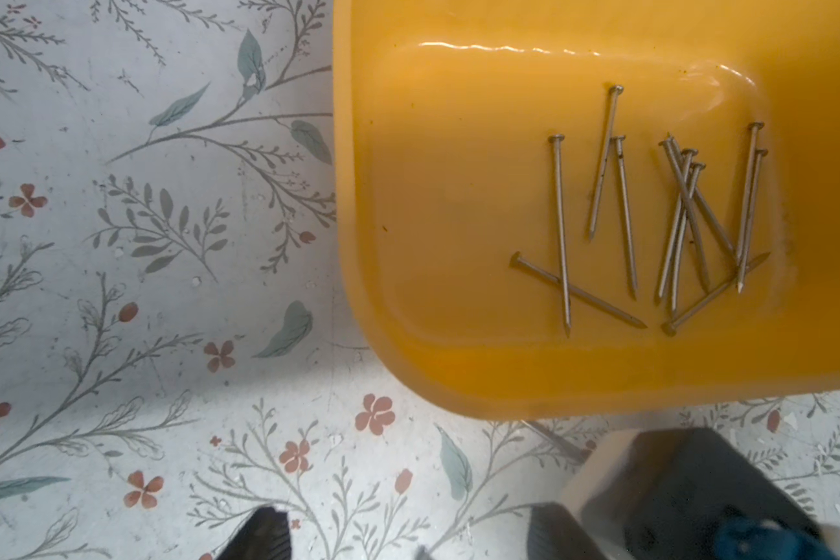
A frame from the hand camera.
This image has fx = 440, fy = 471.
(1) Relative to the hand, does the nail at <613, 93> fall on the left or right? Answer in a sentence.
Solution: Relative to my fingers, the nail at <613, 93> is on my right.
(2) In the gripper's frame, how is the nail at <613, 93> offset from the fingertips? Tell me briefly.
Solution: Move the gripper 10.4cm right, 6.8cm up and 16.8cm forward.
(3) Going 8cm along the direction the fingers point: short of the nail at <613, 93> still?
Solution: Yes.
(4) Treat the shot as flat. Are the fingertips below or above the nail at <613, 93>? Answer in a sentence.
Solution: In the shot, the fingertips are below the nail at <613, 93>.
